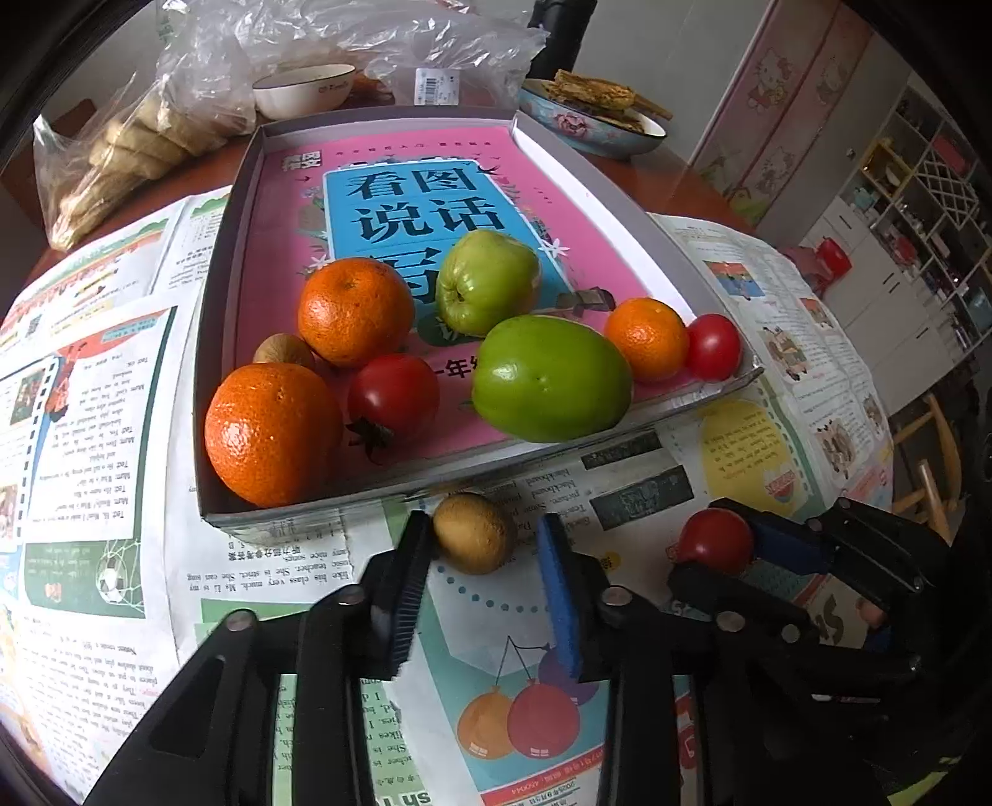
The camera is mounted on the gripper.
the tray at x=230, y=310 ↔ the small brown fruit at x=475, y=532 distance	0.136 metres
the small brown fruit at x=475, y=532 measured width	0.027 metres
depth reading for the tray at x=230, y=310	0.133 metres
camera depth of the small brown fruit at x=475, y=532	0.110 metres
